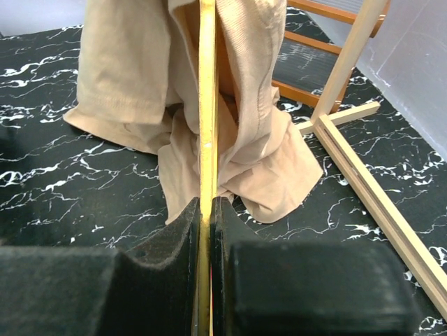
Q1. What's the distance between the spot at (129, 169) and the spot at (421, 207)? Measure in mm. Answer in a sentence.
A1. The estimated distance from the spot at (421, 207) to the spot at (129, 169) is 463 millimetres.

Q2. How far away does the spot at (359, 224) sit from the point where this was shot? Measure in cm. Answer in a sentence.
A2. Seen from the camera, the spot at (359, 224) lies at a depth of 40.5 centimetres.

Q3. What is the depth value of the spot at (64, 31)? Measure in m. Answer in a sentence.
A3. The depth of the spot at (64, 31) is 0.614 metres.

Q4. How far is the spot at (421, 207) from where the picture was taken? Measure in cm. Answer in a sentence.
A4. The spot at (421, 207) sits 42.3 centimetres from the camera.

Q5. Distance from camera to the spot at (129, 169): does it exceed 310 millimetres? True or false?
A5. true

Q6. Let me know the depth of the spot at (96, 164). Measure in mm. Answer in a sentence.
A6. The range from the camera to the spot at (96, 164) is 439 millimetres.

